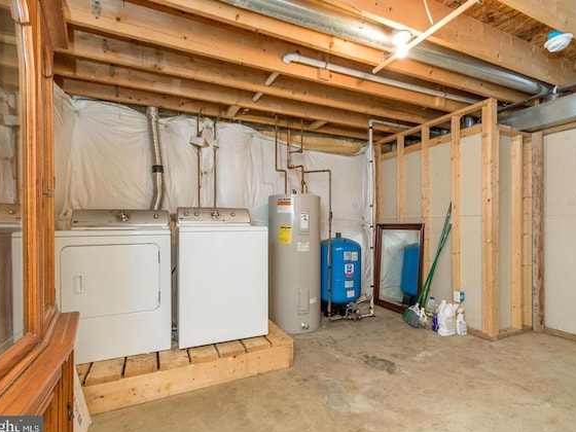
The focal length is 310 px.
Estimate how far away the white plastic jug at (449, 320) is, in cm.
320.7
